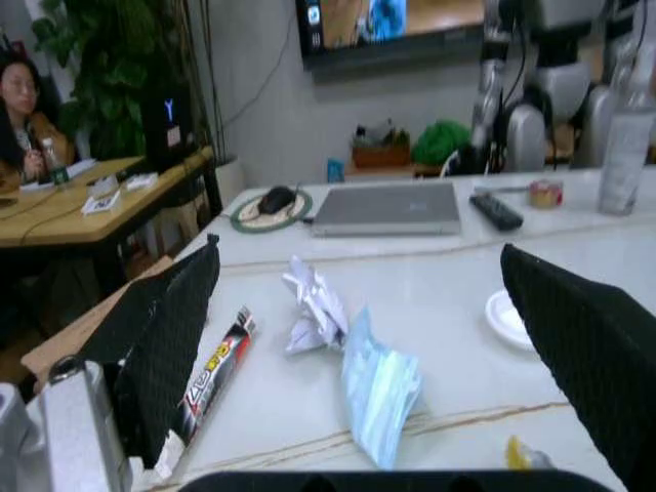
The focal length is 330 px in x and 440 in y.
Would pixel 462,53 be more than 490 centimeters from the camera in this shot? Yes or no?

no

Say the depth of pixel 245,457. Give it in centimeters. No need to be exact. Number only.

37

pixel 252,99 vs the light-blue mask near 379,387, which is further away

pixel 252,99

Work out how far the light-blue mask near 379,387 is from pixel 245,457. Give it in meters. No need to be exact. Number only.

0.16

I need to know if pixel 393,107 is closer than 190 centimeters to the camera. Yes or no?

no

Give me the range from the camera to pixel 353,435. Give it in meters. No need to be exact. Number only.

0.36

